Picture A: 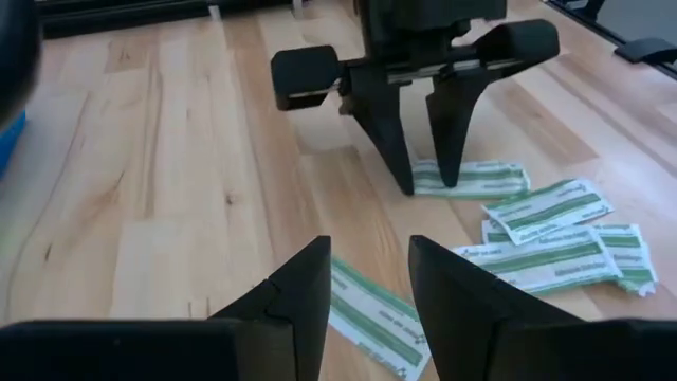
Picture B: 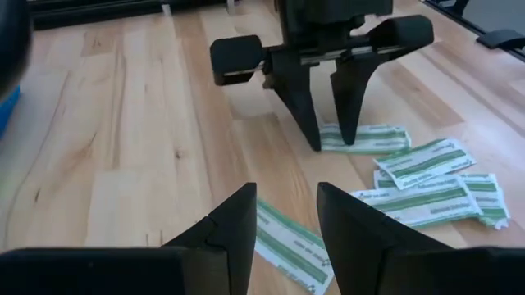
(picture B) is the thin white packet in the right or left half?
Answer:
right
